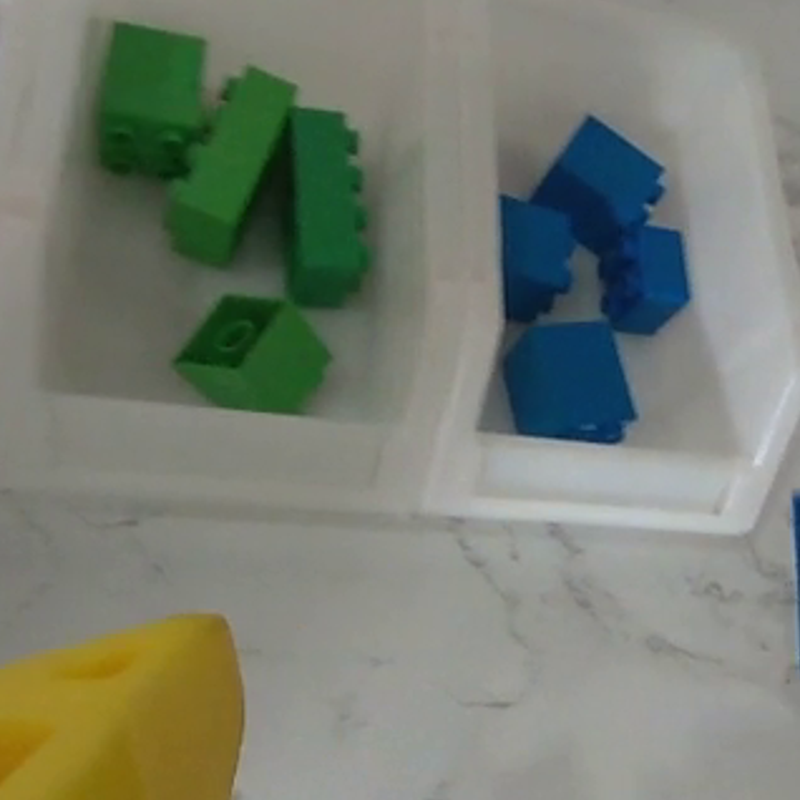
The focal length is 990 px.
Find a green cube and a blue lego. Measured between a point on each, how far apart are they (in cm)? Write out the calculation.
Green cube: pixel (257, 355), depth ≈ 30.2 cm
Blue lego: pixel (564, 368), depth ≈ 33.9 cm
Offset in the image plane ≈ 9.6 cm
Depth offset = 33.9 - 30.2 = 3.7 cm
Straight-line distance = √(offset in the image plane² + depth offset²) = √(9.6² + 3.7²) = 10.3 cm
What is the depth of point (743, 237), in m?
0.355
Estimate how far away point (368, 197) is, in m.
0.359
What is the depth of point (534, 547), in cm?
34.5
